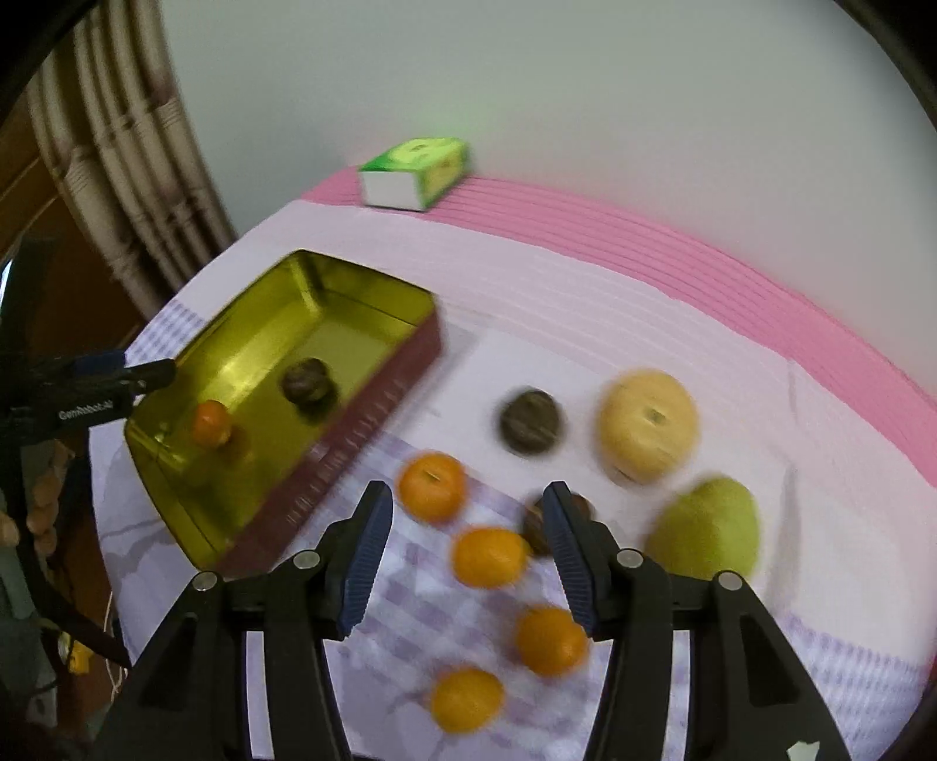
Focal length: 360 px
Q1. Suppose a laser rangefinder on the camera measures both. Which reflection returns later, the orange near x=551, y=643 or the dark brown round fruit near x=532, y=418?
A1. the dark brown round fruit

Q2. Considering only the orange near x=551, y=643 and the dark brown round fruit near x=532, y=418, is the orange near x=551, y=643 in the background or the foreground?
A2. the foreground

